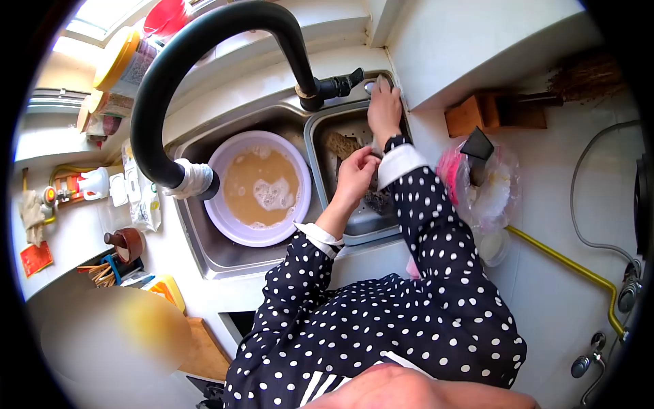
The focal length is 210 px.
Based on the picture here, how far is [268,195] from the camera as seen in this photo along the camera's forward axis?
0.611 meters

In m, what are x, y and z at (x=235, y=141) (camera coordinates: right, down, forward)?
(-0.282, -0.197, 0.549)

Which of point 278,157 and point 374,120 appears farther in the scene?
point 278,157

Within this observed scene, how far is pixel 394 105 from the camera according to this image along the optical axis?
36.8cm

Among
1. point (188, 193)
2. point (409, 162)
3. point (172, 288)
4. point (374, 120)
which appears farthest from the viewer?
point (172, 288)

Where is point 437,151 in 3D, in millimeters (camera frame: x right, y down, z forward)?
(240, -130, 418)

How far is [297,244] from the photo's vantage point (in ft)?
1.117

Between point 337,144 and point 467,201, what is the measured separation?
31.9 cm

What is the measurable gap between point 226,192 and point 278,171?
0.187m

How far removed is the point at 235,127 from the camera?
0.478 metres

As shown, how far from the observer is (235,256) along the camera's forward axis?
0.556 m

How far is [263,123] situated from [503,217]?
2.026 ft

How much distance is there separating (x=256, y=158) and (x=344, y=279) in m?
0.424

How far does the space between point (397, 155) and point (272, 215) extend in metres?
0.426

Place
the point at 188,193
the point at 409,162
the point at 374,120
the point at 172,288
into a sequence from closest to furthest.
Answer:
the point at 188,193 < the point at 409,162 < the point at 374,120 < the point at 172,288

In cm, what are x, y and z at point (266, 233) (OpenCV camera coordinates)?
(-19.1, 7.3, 59.2)

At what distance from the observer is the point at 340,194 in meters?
0.345

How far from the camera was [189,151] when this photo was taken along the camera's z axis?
464 millimetres

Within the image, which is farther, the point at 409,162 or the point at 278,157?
the point at 278,157

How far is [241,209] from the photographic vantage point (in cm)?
61.9

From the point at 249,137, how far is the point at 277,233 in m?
0.298

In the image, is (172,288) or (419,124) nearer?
(419,124)

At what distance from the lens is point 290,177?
606 mm
